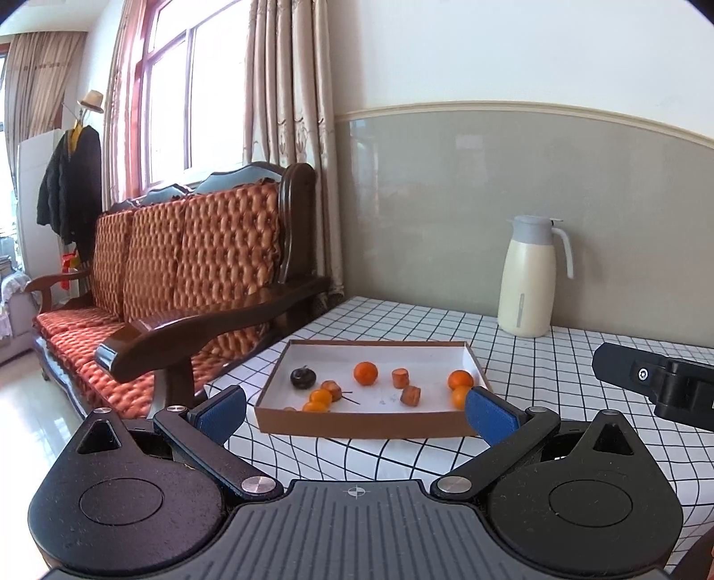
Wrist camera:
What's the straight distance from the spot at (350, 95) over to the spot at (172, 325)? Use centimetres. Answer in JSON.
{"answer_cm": 82.8}
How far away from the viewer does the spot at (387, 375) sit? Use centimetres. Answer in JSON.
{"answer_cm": 57.7}
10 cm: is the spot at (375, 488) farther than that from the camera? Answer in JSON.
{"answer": false}
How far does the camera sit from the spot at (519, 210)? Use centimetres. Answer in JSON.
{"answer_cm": 75.0}
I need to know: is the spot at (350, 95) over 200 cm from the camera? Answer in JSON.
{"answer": false}
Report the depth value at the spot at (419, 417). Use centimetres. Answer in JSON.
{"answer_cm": 40.8}
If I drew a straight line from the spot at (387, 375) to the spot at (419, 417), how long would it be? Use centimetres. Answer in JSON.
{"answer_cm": 17.2}
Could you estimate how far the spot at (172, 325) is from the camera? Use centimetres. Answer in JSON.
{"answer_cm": 52.2}
